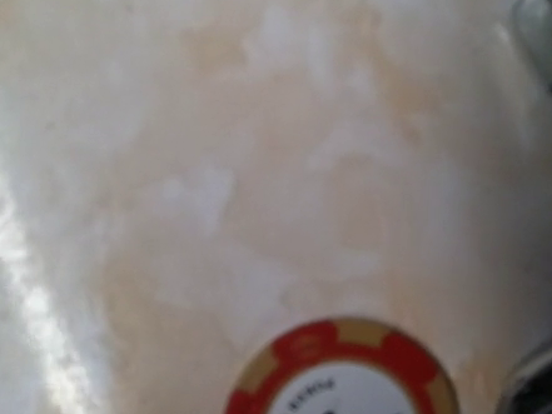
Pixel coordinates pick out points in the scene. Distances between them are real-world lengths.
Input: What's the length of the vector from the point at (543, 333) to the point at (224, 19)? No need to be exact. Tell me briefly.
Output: Looks like 78 millimeters.
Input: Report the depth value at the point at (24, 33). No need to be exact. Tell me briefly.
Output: About 107 millimeters.
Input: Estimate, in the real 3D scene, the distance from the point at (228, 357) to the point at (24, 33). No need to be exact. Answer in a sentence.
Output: I get 67 millimeters.
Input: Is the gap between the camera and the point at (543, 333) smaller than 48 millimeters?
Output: no
